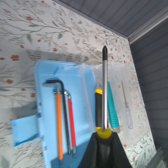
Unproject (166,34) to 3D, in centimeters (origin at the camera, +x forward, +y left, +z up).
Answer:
(47.1, -49.0, 28.1)

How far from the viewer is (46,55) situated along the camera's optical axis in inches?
12.93

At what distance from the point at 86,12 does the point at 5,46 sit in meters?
0.386

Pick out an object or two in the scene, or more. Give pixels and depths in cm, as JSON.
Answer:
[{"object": "big screwdriver", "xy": [104, 90], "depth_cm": 9.2}]

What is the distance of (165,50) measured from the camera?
47.7 centimetres

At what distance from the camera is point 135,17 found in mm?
515

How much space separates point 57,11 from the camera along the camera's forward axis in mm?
391

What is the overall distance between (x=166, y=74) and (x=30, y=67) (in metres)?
0.656

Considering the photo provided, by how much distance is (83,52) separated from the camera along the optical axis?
1.316 feet

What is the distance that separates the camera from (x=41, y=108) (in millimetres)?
217

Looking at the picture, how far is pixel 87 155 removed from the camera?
66 mm

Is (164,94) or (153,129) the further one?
(153,129)

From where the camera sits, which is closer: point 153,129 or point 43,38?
point 43,38

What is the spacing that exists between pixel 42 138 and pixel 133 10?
65.2 cm

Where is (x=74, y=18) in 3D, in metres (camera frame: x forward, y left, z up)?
(0.427, 0.035, 0.267)

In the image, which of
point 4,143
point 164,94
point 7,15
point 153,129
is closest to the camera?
point 4,143

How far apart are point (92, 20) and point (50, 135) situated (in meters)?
0.501

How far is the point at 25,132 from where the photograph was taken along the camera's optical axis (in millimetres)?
224
